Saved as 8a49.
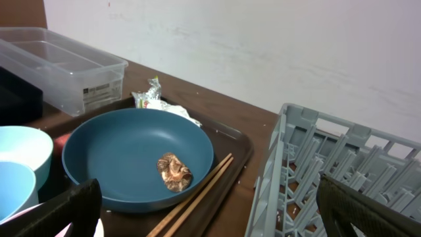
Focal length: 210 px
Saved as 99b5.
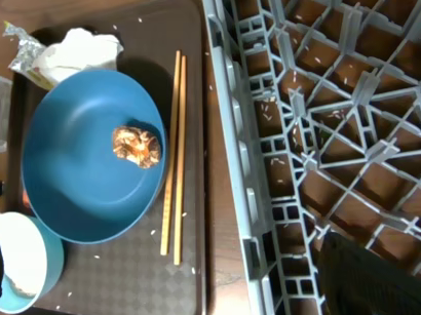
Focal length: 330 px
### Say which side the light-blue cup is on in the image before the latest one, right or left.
left

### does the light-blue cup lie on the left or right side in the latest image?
left

